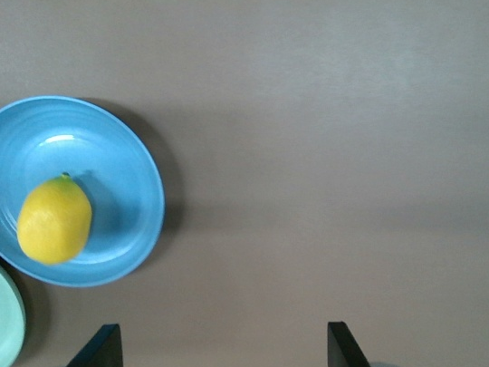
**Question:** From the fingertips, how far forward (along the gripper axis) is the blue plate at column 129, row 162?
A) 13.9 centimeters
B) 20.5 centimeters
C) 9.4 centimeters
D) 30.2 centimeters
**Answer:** B

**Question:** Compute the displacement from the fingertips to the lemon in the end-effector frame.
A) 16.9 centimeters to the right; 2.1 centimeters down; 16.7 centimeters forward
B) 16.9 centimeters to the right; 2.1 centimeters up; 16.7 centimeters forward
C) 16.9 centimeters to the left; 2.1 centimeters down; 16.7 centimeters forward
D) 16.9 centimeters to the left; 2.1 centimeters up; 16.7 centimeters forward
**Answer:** D

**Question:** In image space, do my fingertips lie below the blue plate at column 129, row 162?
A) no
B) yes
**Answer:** B

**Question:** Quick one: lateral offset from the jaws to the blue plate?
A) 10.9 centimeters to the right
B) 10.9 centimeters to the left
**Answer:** B

